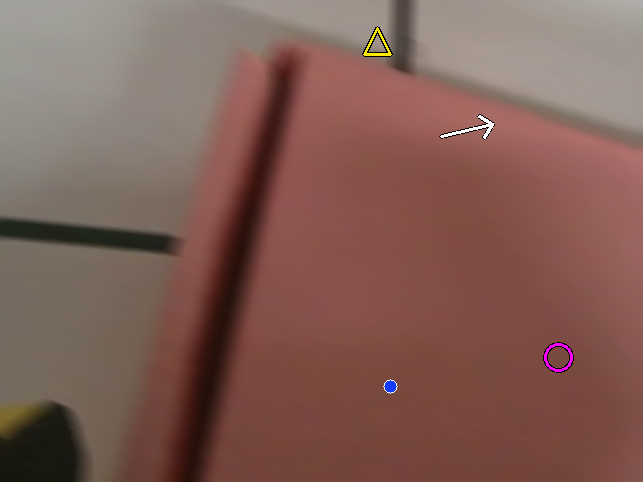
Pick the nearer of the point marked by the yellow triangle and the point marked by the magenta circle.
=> The point marked by the magenta circle, by the look of it.
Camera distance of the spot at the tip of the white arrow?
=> It's roughly 13.0 centimetres from the lens.
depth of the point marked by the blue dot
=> About 11.7 centimetres.
